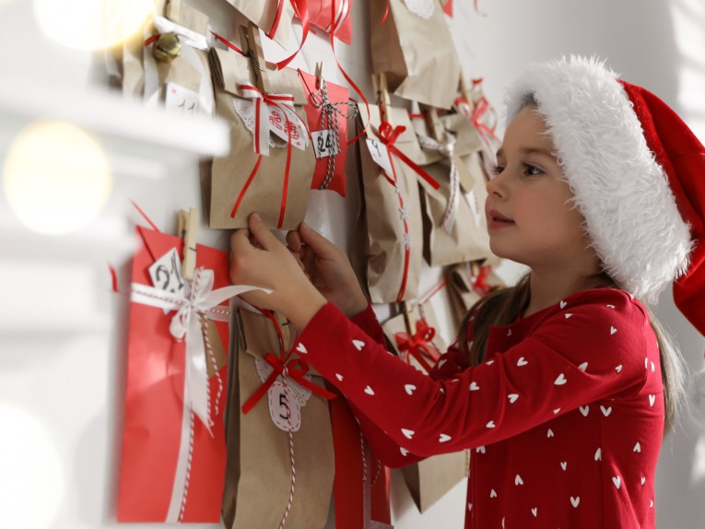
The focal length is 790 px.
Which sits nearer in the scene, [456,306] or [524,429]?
[524,429]

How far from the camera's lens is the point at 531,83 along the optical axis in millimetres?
1096

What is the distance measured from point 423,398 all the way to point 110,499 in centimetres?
34

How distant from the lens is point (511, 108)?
3.75ft

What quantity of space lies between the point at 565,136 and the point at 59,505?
0.73 metres

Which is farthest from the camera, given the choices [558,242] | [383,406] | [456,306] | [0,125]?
[456,306]

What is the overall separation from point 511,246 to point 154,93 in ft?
1.65

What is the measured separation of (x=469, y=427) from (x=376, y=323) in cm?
21

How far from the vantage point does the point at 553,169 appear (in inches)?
40.8

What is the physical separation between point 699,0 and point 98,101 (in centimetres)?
196

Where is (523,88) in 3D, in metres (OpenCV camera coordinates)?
(0.24, -0.25, 1.12)

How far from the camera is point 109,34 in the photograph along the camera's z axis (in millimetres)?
749

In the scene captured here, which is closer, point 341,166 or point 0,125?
point 0,125

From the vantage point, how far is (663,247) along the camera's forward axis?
1012mm

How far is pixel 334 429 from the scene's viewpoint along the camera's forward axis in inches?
39.8

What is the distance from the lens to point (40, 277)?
2.27ft

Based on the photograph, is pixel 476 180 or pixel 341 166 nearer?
pixel 341 166

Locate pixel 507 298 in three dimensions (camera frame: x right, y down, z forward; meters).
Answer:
(0.23, 0.05, 1.15)

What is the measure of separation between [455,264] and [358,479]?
16.6 inches

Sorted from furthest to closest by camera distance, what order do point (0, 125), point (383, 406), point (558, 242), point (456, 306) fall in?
point (456, 306), point (558, 242), point (383, 406), point (0, 125)

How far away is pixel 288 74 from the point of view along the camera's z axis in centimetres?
96

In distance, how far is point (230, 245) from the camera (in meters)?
0.90

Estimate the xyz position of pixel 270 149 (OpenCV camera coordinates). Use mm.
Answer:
(-93, -130, 898)
